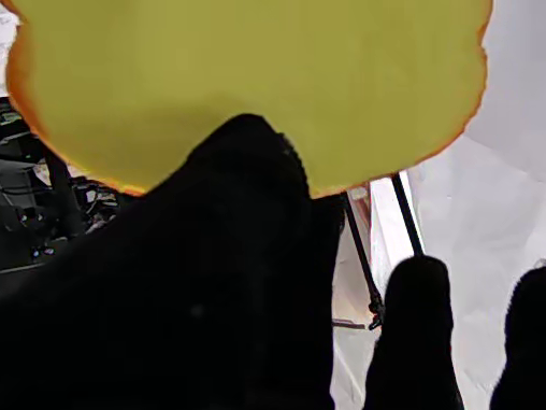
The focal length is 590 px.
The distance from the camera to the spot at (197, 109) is 117 mm.
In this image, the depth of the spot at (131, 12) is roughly 115 mm.
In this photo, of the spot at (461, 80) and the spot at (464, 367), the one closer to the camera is the spot at (461, 80).
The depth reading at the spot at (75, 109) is 119 mm.
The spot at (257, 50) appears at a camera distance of 115 mm.
